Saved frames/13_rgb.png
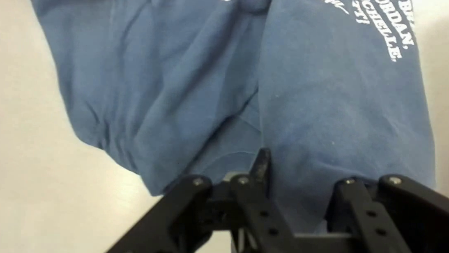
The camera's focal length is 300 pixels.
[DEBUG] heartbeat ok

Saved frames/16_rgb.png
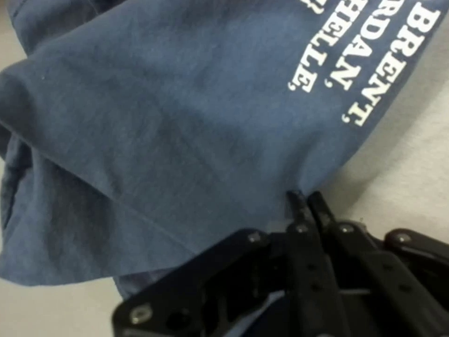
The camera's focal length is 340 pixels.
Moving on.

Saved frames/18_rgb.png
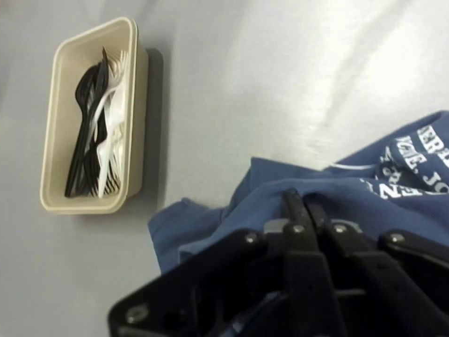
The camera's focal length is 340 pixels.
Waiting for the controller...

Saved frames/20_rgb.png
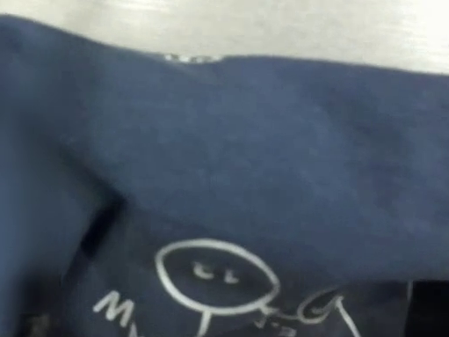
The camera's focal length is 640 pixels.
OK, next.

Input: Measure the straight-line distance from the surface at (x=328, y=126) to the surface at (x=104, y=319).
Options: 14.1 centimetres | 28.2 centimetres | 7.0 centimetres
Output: 7.0 centimetres
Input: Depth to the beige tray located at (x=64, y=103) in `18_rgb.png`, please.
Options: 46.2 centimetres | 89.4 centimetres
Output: 46.2 centimetres
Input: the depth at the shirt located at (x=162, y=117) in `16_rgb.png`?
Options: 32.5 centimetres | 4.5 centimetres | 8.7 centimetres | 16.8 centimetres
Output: 16.8 centimetres
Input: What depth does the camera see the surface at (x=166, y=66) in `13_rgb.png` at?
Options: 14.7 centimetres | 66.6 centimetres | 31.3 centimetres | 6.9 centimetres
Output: 31.3 centimetres
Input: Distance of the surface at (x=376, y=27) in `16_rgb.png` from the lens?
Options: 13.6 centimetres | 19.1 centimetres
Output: 13.6 centimetres
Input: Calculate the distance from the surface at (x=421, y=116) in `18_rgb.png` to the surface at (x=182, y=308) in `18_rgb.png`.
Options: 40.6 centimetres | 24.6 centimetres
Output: 24.6 centimetres
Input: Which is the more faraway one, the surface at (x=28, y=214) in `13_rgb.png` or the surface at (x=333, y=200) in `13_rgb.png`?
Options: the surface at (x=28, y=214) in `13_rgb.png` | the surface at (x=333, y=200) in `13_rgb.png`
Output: the surface at (x=28, y=214) in `13_rgb.png`
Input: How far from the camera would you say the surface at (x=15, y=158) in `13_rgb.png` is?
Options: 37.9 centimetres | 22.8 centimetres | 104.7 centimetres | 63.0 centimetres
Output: 37.9 centimetres
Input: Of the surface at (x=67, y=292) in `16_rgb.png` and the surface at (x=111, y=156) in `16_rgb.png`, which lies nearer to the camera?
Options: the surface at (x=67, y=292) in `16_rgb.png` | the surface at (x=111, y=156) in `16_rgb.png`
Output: the surface at (x=111, y=156) in `16_rgb.png`
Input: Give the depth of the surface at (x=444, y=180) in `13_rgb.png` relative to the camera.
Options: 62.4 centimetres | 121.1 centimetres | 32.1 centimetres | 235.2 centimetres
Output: 32.1 centimetres
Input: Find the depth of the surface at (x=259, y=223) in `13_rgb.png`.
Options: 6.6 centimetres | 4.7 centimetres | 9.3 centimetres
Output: 9.3 centimetres
